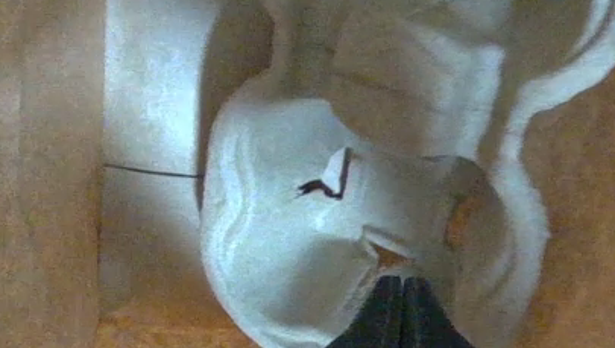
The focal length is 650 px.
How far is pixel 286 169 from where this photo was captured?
221 millimetres

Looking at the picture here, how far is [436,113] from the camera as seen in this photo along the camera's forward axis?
0.553 feet

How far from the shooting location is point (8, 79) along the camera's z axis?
152 millimetres

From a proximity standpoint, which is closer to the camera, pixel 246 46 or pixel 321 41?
pixel 321 41

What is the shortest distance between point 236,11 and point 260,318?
0.329 feet

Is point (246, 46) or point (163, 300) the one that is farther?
point (163, 300)

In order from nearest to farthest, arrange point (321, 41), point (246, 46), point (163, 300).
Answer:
point (321, 41), point (246, 46), point (163, 300)

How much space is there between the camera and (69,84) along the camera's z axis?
19.2 cm

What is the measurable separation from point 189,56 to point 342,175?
63mm

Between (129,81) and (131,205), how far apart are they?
0.049 meters

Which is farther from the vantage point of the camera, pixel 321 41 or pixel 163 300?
pixel 163 300

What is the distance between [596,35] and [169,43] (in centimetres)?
13.3

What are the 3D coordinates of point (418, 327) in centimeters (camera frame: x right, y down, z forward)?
(1.8, 2.5, 10.4)

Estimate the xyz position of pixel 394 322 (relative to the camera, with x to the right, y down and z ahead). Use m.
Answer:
(0.015, 0.025, 0.109)

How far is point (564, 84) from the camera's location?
0.146 metres

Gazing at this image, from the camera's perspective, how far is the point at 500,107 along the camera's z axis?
0.163 metres

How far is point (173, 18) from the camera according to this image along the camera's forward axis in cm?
21.3

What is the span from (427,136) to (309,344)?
0.304ft

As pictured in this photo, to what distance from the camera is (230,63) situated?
0.219 metres

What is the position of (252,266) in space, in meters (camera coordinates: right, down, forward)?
(-0.018, 0.032, 0.226)

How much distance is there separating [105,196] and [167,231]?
0.025m

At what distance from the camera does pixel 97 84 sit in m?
0.216

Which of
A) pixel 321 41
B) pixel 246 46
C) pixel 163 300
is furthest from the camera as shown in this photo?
pixel 163 300
